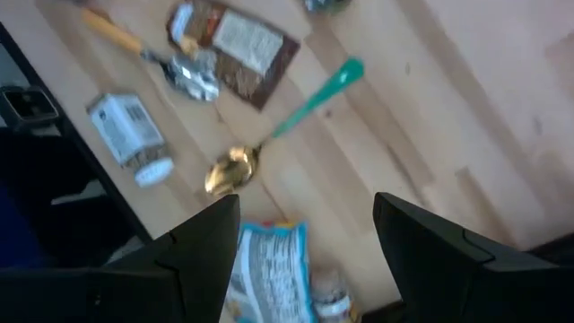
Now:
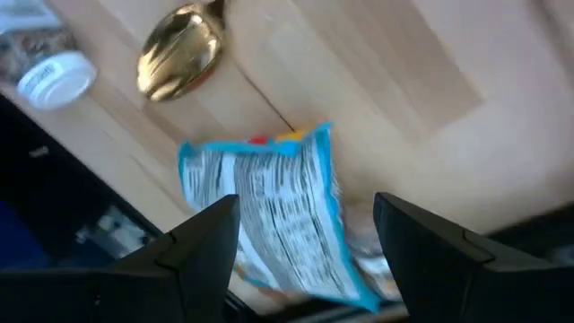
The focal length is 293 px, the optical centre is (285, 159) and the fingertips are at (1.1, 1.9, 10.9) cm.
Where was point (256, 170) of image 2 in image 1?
[263, 241]
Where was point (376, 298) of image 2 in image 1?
out of view
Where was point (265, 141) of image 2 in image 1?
[270, 225]
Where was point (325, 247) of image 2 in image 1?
[296, 294]
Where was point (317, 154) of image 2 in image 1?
[298, 237]
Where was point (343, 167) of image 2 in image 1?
[312, 247]
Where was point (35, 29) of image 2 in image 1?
[154, 145]
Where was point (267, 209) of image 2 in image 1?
[266, 265]
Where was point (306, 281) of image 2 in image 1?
[281, 315]
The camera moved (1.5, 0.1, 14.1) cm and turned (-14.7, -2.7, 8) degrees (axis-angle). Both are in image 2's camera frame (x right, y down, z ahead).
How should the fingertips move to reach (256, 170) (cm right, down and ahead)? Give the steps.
Same point in image 1: (263, 241)
Lens distortion: small
Without the rotation = (263, 241) rotated by (14.7, 2.7, -8) degrees = (283, 165)
Parallax in x = 283 − 256 = 27 px
Pixels from centre = 283 − 285 = -2 px
Depth = (focal length × move right − pixels from centre × move ahead) / parallax = (293 × 1.5 − (-2) × 14.1) / 27 = (439.5 − (-28.2)) / 27 = 467.7 / 27 = 17.3 cm
Right of the camera = (x − centre x) × depth / focal length = (256 − 285) × 17.3 / 293 = -1.7 cm
Down from the camera = (y − centre y) × depth / focal length = (170 − 159) × 17.3 / 293 = 0.6 cm
Offset = (right, down, depth) − fingertips = (-1.7, 0.6, 17.3) − (1.1, 1.9, 10.9) = (-2.8, -1.3, 6.4) cm
Is that point where the fingertips would close? no
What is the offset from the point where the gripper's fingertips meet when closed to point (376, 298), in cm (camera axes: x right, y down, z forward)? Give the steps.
Same point in image 1: out of view, so can't triangulate
Depth by eye ≈ 20.4 cm
Right of the camera = (x − centre x) × depth / focal length = (376 − 285) × 20.4 / 293 = 6.3 cm
Down from the camera = (y − centre y) × depth / focal length = (298 − 159) × 20.4 / 293 = 9.7 cm
Offset = (right, down, depth) − fingertips = (6.3, 9.7, 20.4) − (1.1, 1.9, 10.9) = (5.2, 7.8, 9.5) cm
Is that point where the fingertips would close? no
